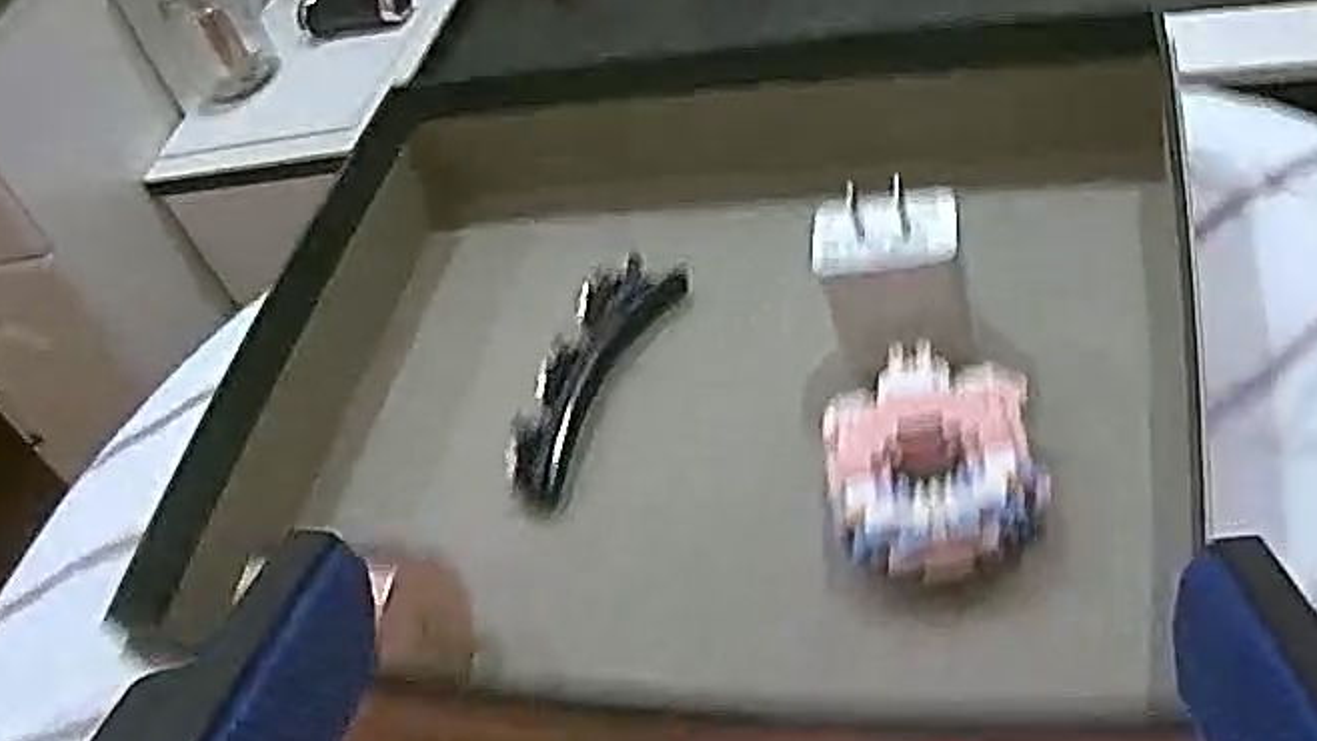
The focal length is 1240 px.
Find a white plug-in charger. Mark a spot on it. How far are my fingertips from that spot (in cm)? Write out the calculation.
Where the fingertips would meet: pixel (778, 572), depth ≈ 12.9 cm
White plug-in charger: pixel (885, 255), depth ≈ 32.9 cm
Ahead = object depth − fingertip depth = 32.9 − 12.9 = 20.0 cm
Right of the fingertips ≈ 3.0 cm
Down from the fingertips ≈ -3.0 cm
Straight-line distance = √(ahead² + right² + down²) = √(20.0² + 3.0² + (-3.0)²) = 20.4 cm
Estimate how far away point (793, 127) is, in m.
0.425
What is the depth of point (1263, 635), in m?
0.094
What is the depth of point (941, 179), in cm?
41.8
